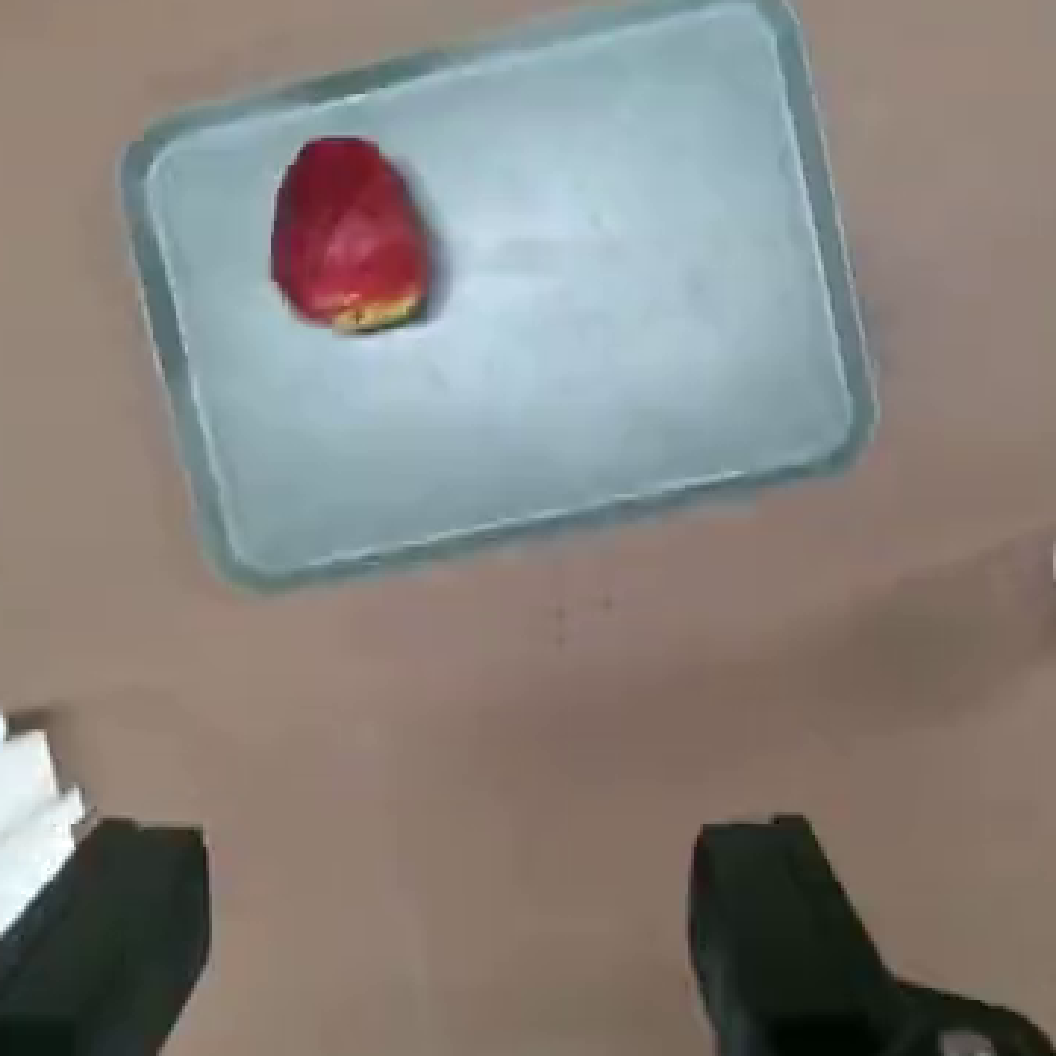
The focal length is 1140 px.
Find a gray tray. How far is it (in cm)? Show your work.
Pixel: (633, 345)
Opposite edges: (158, 356), (837, 212)
Apparent span = √((837 - 158)² + (356 - 212)²) = 694 px
True span ≈ 35.4 cm
Depth = focal length · true span / apparent span = 1140 · 35.4 / 694 = 58.1 cm
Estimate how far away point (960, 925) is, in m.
0.59
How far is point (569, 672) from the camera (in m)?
0.59
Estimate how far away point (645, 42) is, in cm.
56.2
